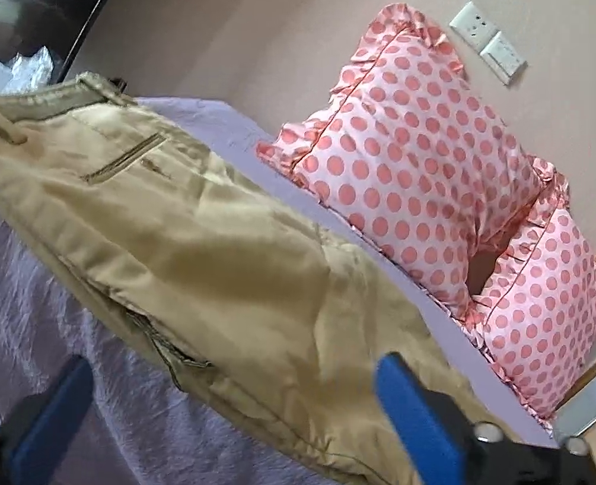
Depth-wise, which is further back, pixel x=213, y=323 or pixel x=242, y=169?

pixel x=242, y=169

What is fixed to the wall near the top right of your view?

It is a white electrical socket with a switch plate beside it.

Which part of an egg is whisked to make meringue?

The egg white

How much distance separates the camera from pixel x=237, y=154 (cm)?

43.1 cm

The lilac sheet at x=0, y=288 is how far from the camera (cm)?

13.6 cm

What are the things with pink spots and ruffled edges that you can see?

They are two pillows.

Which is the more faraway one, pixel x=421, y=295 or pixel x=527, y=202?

pixel x=527, y=202

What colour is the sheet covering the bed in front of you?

The sheet is a soft purple.

